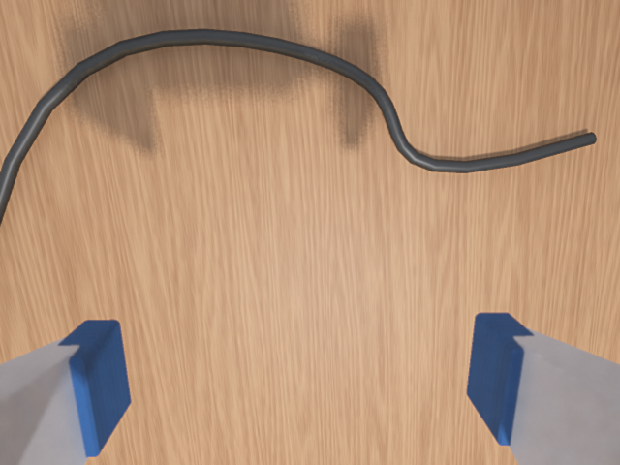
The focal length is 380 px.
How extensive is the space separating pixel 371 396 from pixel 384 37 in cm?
18.4

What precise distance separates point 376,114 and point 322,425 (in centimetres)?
17.0

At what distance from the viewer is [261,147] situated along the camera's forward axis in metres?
0.180

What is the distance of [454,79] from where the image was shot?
0.178 meters

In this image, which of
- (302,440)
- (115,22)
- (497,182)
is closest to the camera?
(115,22)

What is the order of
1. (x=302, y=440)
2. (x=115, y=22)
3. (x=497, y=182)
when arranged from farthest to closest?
(x=302, y=440), (x=497, y=182), (x=115, y=22)

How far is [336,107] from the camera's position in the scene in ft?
0.584

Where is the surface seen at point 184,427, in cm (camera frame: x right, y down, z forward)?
(-6.9, 10.8, 21.2)

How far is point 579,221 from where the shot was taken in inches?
7.78

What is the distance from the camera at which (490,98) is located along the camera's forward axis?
181mm

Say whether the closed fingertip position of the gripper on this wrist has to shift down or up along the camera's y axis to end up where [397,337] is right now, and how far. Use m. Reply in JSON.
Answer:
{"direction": "down", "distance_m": 0.030}

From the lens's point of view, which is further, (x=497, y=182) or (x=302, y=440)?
(x=302, y=440)

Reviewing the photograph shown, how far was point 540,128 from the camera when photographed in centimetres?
18.6

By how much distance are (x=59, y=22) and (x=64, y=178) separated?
67 millimetres

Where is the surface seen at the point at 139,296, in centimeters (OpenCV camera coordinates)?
(-8.6, 3.2, 19.3)

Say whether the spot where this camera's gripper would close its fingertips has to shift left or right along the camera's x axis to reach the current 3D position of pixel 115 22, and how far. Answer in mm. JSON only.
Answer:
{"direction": "left", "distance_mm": 81}

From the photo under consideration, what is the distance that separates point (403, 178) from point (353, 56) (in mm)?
61

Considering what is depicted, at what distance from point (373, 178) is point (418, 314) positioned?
7.7 cm

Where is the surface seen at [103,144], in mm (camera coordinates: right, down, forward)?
(-95, -40, 176)

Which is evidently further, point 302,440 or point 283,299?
point 302,440

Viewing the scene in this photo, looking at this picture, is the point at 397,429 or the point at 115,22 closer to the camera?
the point at 115,22

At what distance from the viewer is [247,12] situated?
0.547 feet

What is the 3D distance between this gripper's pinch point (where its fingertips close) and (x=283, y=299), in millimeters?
116

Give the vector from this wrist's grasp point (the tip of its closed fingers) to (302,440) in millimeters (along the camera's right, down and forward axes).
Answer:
(-2, 91, 136)

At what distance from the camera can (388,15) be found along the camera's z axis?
0.559 feet

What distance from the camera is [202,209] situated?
7.29 inches

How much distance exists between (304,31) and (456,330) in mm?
169
